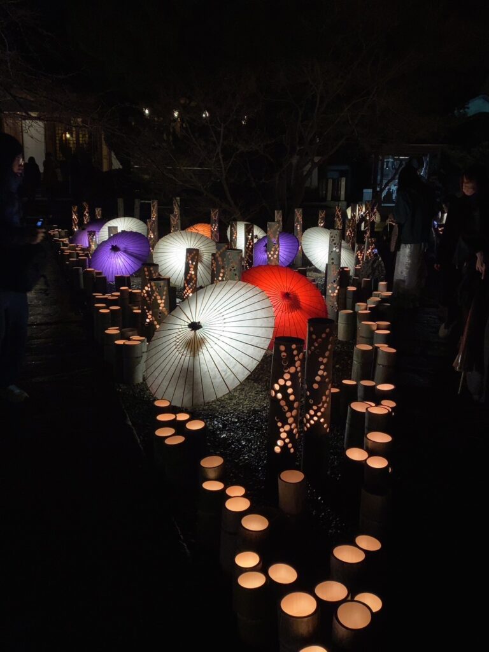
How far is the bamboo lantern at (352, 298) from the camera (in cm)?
602.0
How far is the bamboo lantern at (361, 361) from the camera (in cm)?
381.8
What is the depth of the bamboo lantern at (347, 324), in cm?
527.0
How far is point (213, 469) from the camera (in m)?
2.336
